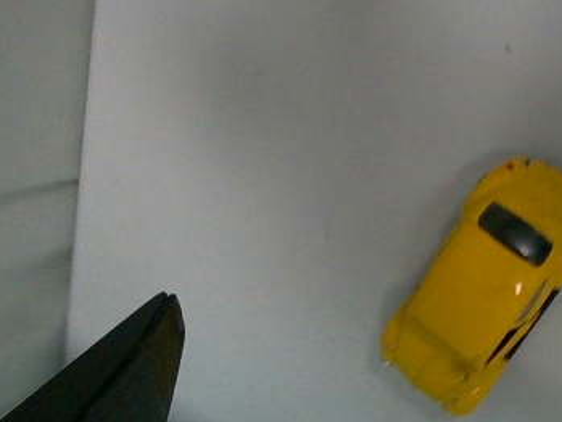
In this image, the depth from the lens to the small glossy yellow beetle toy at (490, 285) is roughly eight inches.
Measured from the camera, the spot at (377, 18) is ten inches away.
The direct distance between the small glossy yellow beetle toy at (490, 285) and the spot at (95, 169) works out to ten inches.
